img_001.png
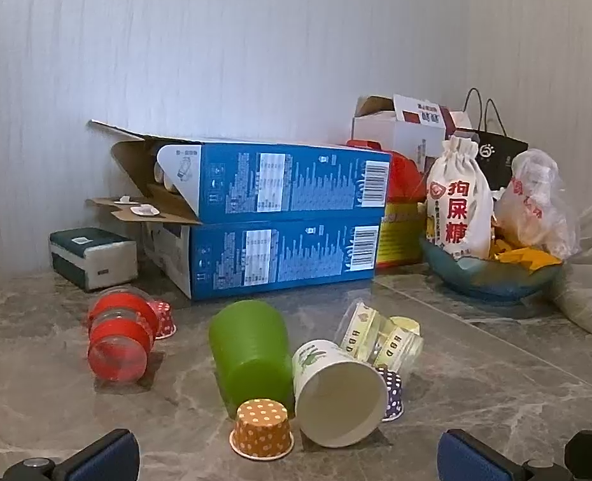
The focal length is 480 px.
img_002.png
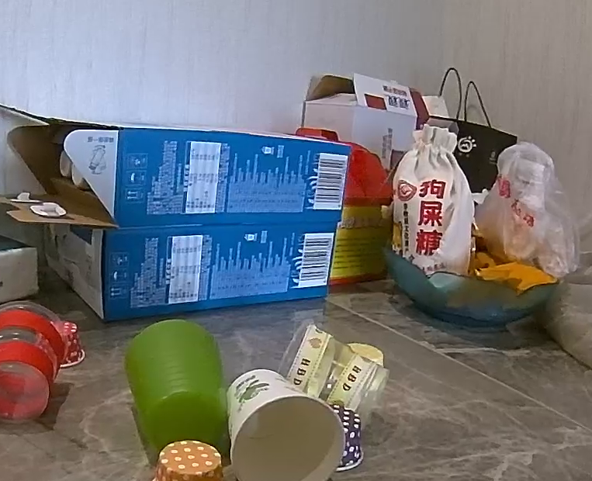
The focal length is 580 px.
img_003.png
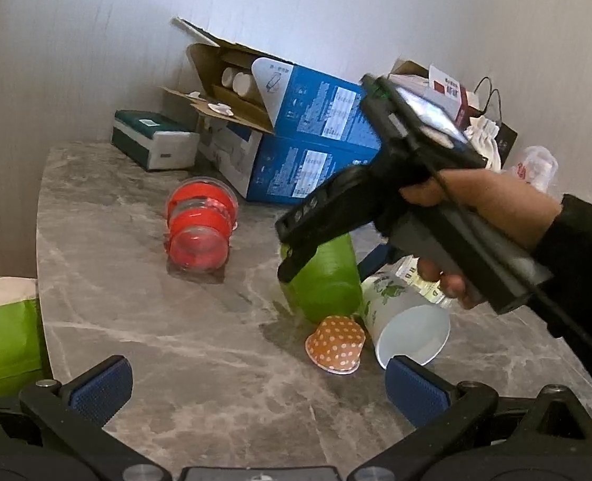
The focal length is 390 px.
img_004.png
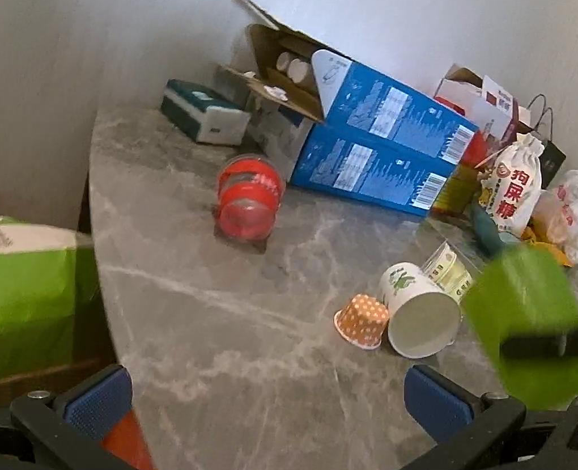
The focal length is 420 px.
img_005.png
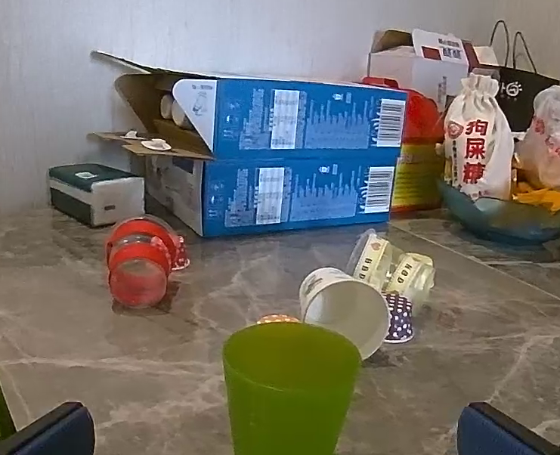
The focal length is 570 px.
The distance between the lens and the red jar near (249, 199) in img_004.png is 16.0 inches.
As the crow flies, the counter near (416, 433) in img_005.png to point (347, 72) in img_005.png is 33.2 inches.
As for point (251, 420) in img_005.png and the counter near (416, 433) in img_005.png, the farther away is the counter near (416, 433) in img_005.png.
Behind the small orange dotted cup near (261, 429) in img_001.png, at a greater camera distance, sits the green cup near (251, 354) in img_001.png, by 2.0 inches.
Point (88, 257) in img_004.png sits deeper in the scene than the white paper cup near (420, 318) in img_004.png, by 3.3 inches.
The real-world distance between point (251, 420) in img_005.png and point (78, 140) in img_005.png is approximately 26.9 inches.
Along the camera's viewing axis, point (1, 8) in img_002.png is 25.8 inches out.
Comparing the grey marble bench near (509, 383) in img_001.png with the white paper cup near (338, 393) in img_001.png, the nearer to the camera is the white paper cup.
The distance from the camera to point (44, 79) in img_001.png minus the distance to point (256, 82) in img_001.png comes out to -8.4 inches.
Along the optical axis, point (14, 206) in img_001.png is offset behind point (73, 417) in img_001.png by 12.7 inches.
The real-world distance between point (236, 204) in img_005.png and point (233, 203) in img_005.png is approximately 0.2 inches.
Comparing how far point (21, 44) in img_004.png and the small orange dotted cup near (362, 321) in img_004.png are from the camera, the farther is point (21, 44) in img_004.png.
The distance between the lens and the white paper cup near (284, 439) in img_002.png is 12.8 inches.
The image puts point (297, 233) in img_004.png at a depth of 19.7 inches.
